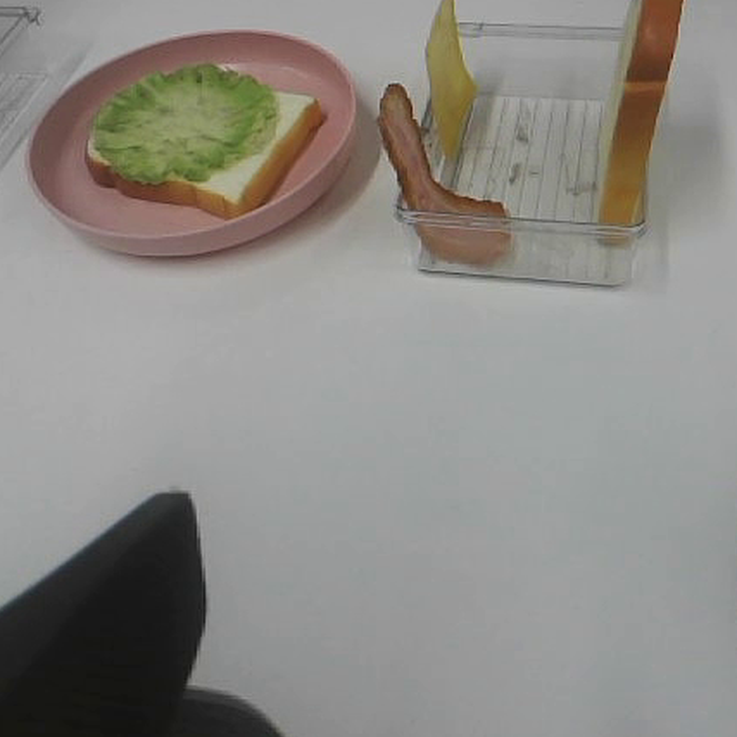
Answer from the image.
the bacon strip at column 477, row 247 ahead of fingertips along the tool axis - 347 millimetres.
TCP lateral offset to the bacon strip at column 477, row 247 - 17 millimetres to the right.
